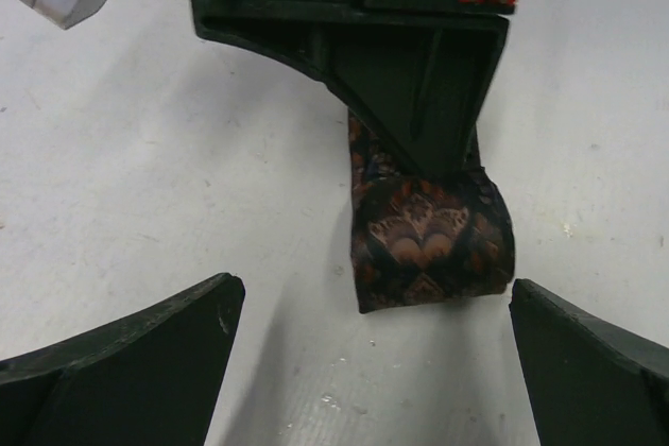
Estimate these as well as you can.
How far forward, along the gripper's axis, is the fabric at (430, 226) from the tips of the jaws? A rough figure will do. 25 millimeters
Check whether the end effector's approach axis comes within 35 millimeters of the fabric at (430, 226). Return a boolean. true
